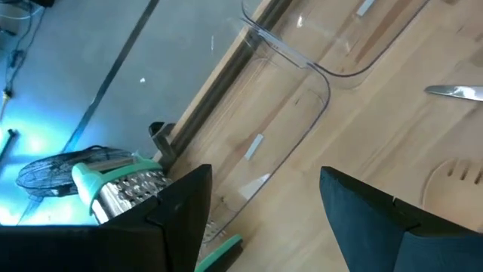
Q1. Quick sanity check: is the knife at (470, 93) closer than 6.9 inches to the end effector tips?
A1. No.

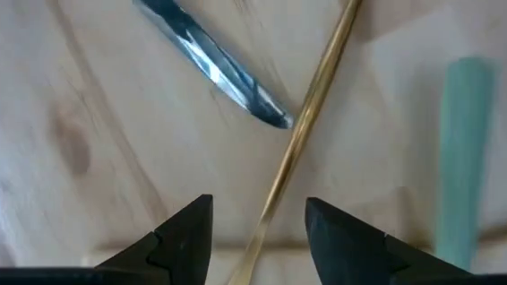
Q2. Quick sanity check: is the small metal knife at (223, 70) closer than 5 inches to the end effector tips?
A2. Yes.

